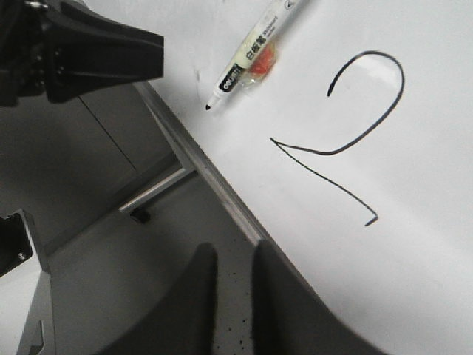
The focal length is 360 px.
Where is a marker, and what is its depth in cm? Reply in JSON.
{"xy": [278, 11], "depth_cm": 25.4}
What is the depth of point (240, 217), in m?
0.320
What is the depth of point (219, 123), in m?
0.343
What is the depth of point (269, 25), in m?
0.261
